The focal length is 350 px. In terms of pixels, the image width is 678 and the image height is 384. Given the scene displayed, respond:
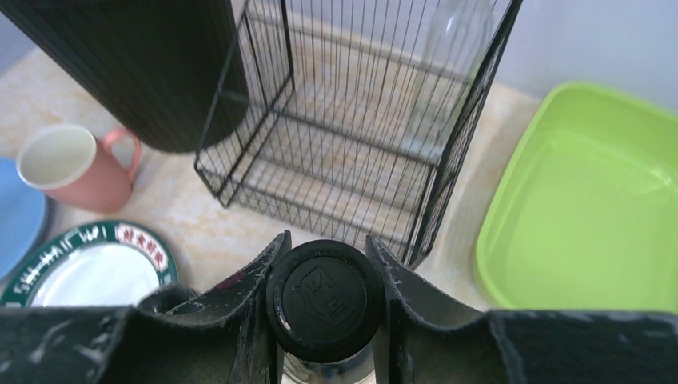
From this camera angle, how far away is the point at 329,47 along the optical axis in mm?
599

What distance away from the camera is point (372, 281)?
0.093m

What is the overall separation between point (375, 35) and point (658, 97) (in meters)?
0.431

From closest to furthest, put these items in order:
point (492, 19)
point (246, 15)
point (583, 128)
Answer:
point (492, 19) → point (246, 15) → point (583, 128)

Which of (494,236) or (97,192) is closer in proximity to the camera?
(97,192)

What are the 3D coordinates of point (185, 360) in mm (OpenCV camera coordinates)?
(-22, 23, 48)

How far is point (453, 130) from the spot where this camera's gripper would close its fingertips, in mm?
295

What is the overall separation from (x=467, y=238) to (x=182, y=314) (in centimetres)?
43.8

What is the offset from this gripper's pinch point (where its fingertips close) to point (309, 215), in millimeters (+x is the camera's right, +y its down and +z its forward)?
(-35, 8, 313)

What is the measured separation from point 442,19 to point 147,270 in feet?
1.401

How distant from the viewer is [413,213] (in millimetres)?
470

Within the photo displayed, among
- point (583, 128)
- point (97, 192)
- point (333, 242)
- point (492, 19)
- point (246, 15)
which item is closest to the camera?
point (333, 242)

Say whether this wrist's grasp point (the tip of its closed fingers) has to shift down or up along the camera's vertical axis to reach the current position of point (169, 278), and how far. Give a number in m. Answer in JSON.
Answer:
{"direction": "down", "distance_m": 0.079}

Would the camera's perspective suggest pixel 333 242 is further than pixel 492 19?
No

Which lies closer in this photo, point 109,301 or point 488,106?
point 109,301

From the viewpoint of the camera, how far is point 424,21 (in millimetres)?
547

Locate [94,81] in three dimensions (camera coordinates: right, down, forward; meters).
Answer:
(-0.254, -0.117, 0.355)

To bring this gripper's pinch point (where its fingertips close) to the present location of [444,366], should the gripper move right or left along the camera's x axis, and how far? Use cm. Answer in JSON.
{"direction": "right", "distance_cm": 2.0}

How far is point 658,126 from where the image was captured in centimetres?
46.8

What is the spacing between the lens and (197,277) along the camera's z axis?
0.427 metres

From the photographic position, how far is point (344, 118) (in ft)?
1.752

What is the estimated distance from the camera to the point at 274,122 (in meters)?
0.524

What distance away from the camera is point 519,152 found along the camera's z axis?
421 millimetres

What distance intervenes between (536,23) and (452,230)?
313mm

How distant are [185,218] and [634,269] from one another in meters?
0.591

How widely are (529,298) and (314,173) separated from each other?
0.321 m

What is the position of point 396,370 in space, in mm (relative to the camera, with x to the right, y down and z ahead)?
(13, 41, 79)
